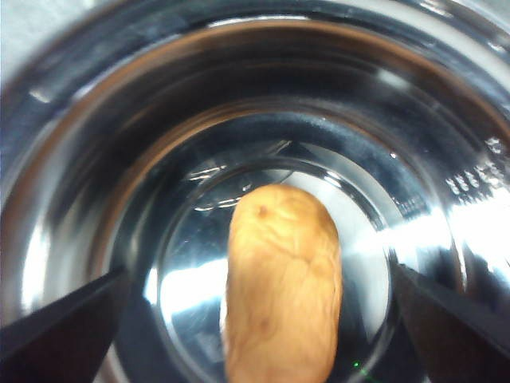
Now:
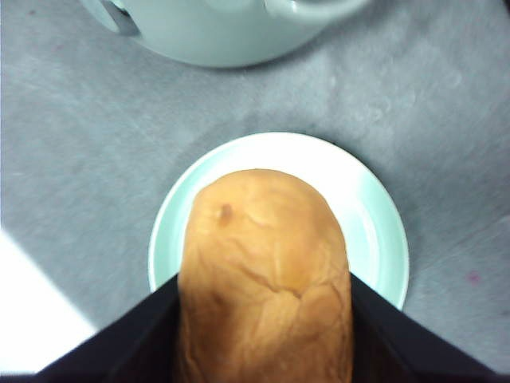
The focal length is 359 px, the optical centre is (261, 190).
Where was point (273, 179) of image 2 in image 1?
moved
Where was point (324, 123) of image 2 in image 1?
out of view
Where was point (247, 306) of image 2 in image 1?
moved
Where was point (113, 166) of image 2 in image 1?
out of view
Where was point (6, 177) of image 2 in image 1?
out of view
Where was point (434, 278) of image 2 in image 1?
out of view
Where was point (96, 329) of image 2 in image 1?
out of view
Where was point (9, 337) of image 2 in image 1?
out of view
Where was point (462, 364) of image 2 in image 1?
on the gripper
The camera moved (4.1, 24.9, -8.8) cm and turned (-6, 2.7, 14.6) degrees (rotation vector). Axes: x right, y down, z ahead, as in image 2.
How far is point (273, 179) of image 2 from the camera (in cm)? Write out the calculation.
Same point in image 1: it moved, so can't triangulate
Depth by eye ≈ 9.9 cm
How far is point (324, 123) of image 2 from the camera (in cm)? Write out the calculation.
Same point in image 1: out of view, so can't triangulate
Depth by eye ≈ 31.2 cm
